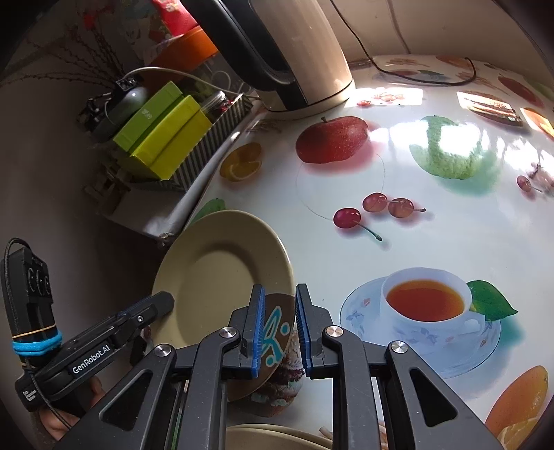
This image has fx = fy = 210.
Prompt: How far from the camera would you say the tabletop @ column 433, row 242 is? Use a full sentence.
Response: The depth at the tabletop @ column 433, row 242 is 11.1 cm.

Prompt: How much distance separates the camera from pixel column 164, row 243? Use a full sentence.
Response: The distance between the lens and pixel column 164, row 243 is 28.4 cm.

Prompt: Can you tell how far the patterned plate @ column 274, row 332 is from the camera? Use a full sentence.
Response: From the viewpoint of this photo, the patterned plate @ column 274, row 332 is 10.9 cm away.

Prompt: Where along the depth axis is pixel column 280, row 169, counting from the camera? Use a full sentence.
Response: The depth at pixel column 280, row 169 is 21.4 cm.

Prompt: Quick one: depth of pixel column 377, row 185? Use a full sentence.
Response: The distance between the lens and pixel column 377, row 185 is 15.1 cm.

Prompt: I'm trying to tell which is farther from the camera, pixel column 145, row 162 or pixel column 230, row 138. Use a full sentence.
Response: Of pixel column 145, row 162 and pixel column 230, row 138, the one sitting further away is pixel column 230, row 138.

